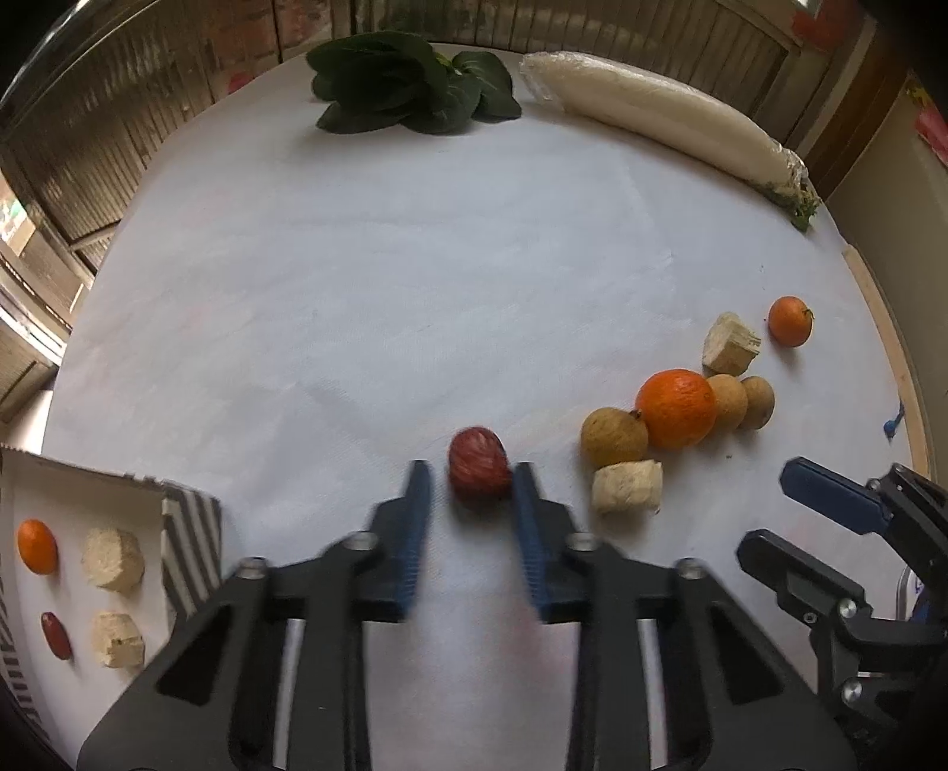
**Tell me whether the long white radish has to head closer to the camera or farther from the camera to reach the striped-edged white tray at [190, 539].**
Closer.

**If someone dragged the long white radish to the beige chunk, would that drag bring the object closer to the camera or farther from it?**
Closer.

**In this wrist-camera shot, is the brown longan to the right or the left of the striped-edged white tray at [190, 539]?**
Right.

**In the image, to move the beige chunk to the long white radish, is the direction down or up?**
Up.

**Moving the brown longan toward the long white radish: up or down, as seen in the picture?**
Up.

